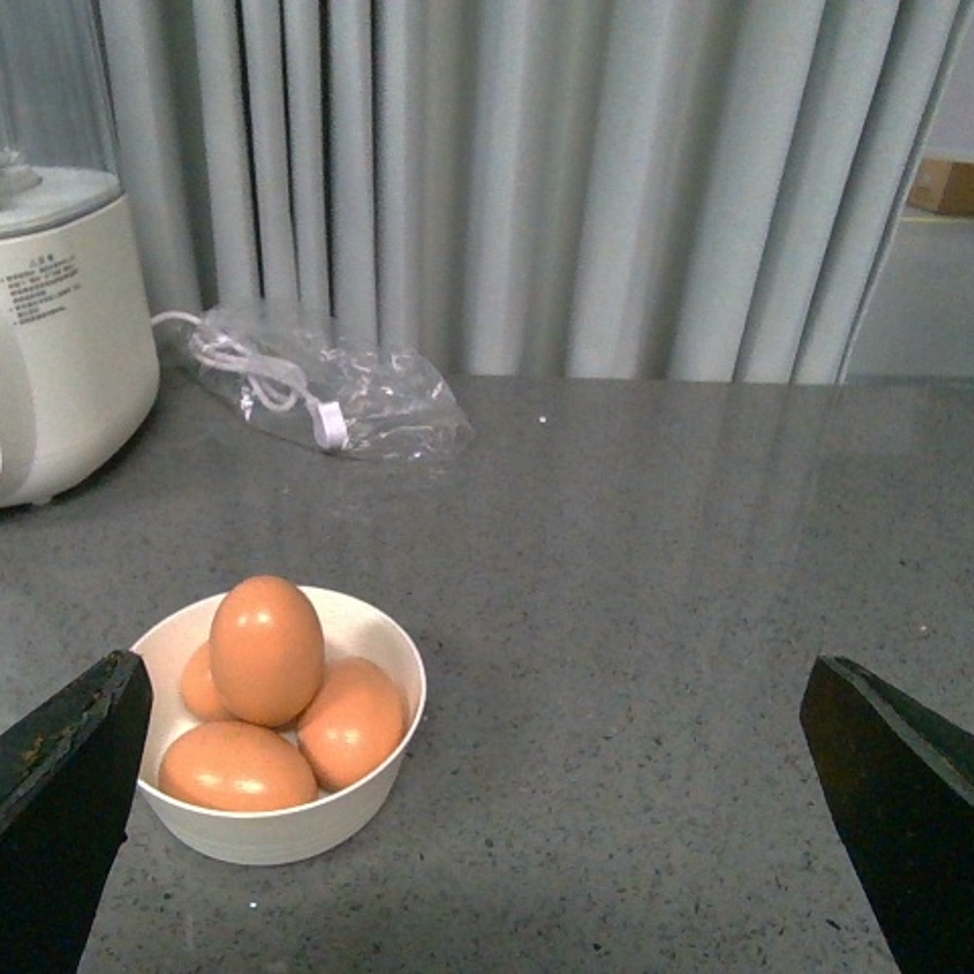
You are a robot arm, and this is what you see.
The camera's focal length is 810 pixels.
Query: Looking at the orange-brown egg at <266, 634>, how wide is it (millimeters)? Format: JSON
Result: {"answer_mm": 40}
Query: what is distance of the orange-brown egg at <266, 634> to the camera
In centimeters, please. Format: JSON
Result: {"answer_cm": 29}
